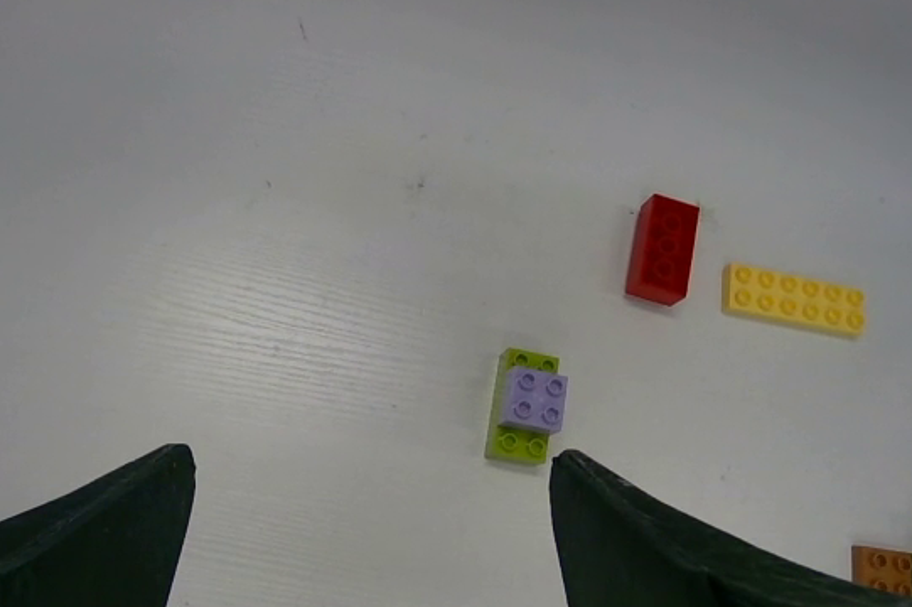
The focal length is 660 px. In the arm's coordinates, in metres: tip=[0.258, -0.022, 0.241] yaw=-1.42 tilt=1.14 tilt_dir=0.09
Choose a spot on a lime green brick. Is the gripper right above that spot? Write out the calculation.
Lime green brick: pixel (508, 444)
Going straight down, the gripper lands at: (322, 517)
Error right in the picture ≈ 0.102 m
Error up in the picture ≈ 0.042 m
Picture right, in the arm's axes = (cos(yaw), sin(yaw)) = (cos(-1.42), sin(-1.42)) = (0.150, -0.989)
Picture up, in the arm's axes = (-sin(yaw), cos(yaw)) = (0.989, 0.150)
Move = error right · picture right + error up · picture up = 0.102 · (0.150, -0.989) + 0.042 · (0.989, 0.150) = (0.057, -0.095) m
Goal = tip + move = (0.258, -0.022) + (0.057, -0.095) = (0.315, -0.117) m
Distance to move = √(0.057² + (-0.095)²) = 0.111 m
Lined up (within 0.02 m)? 0.111 ≥ 0.02, so no
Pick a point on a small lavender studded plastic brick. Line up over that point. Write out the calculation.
Small lavender studded plastic brick: pixel (535, 405)
Going straight down, the gripper lands at: (322, 517)
Error right in the picture ≈ 0.112 m
Error up in the picture ≈ 0.061 m
Picture right, in the arm's axes = (cos(yaw), sin(yaw)) = (cos(-1.42), sin(-1.42)) = (0.150, -0.989)
Picture up, in the arm's axes = (-sin(yaw), cos(yaw)) = (0.989, 0.150)
Move = error right · picture right + error up · picture up = 0.112 · (0.150, -0.989) + 0.061 · (0.989, 0.150) = (0.077, -0.102) m
Goal = tip + move = (0.258, -0.022) + (0.077, -0.102) = (0.335, -0.124) m
Distance to move = √(0.077² + (-0.102)²) = 0.128 m
Already lined up (within 0.02 m)? 0.128 ≥ 0.02, so no
